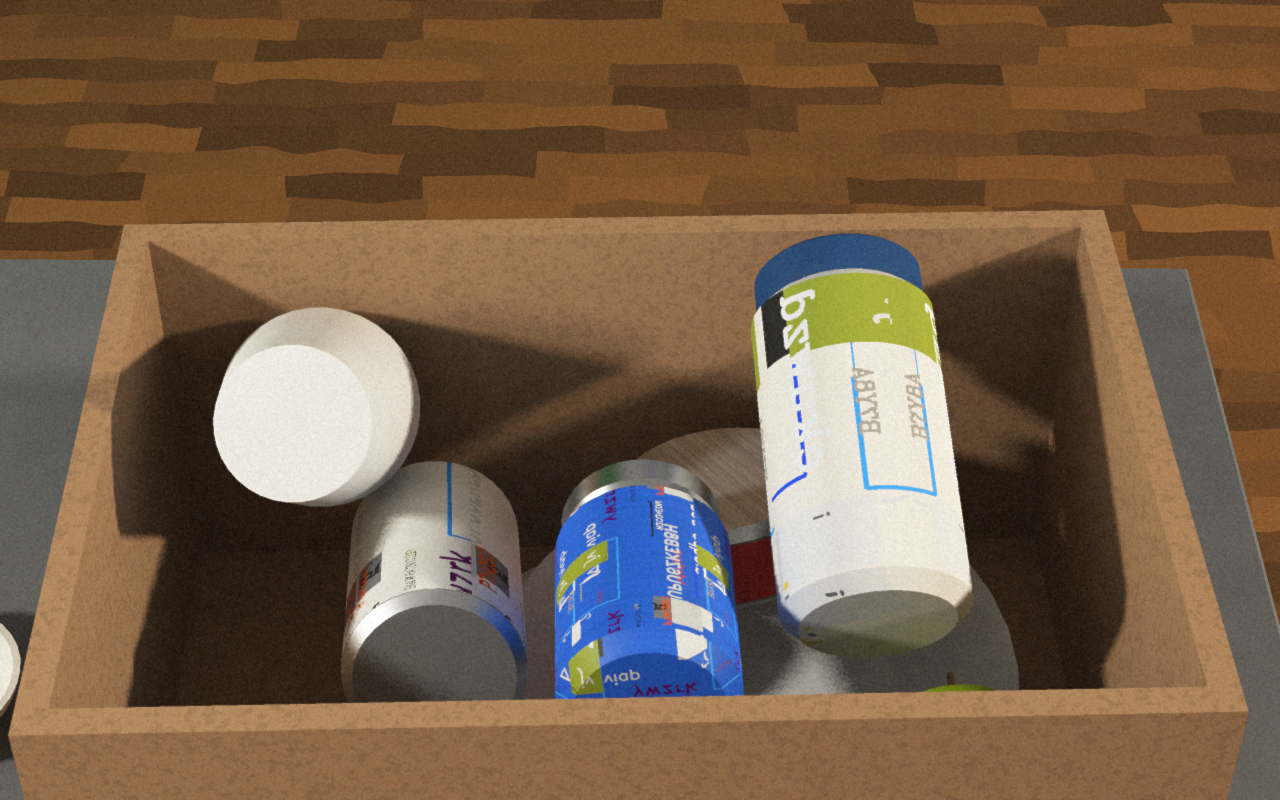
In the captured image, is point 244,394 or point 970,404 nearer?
point 244,394

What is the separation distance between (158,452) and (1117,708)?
0.394 m

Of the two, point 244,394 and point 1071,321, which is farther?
point 1071,321

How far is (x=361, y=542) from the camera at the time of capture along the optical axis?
2.987 ft

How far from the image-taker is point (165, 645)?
946 millimetres

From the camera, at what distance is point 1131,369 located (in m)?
0.865

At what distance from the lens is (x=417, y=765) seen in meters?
0.748

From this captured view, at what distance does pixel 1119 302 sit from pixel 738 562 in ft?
0.562

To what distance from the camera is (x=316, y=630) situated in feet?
3.272

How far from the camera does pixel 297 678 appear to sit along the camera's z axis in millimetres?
977

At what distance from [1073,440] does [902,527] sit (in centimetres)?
16.4

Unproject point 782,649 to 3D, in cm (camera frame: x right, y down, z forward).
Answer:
(5.6, 9.8, 94.4)

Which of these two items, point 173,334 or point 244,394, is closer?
point 244,394

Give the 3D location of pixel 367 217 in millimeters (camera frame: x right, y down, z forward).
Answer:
(-310, -207, 2738)

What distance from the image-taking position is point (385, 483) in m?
0.941

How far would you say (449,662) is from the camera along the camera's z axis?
0.849 m

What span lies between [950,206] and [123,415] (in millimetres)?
1975
